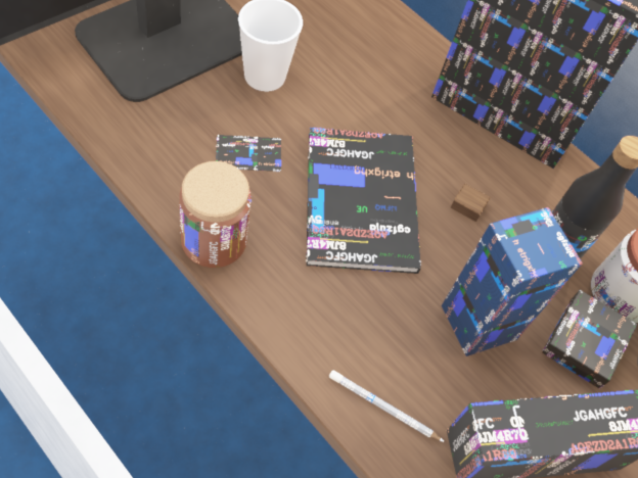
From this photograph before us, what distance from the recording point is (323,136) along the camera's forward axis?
1.062 meters

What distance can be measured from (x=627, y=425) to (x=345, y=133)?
49.5 centimetres

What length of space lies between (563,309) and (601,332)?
0.056 m

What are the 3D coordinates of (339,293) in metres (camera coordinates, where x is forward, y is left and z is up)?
(0.962, -0.025, -0.066)

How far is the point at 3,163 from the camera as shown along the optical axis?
6.888 feet

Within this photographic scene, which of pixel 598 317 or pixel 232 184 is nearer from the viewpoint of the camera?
pixel 232 184

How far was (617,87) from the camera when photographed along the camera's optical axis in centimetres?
136.1

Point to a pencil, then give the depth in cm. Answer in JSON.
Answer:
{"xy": [383, 405], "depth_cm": 89.0}

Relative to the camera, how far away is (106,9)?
1.148 meters

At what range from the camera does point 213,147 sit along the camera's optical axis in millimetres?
1047

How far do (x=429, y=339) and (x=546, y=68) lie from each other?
1.185ft

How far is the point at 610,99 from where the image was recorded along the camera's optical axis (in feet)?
4.544

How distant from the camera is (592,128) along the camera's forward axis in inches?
57.14

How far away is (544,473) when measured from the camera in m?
0.865

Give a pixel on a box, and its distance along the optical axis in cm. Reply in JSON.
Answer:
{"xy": [550, 436], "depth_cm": 80.8}

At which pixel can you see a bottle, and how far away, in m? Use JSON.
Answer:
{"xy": [598, 195], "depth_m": 0.877}

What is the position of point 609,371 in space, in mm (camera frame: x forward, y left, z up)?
(925, -330, -150)

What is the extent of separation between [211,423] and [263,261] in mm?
955
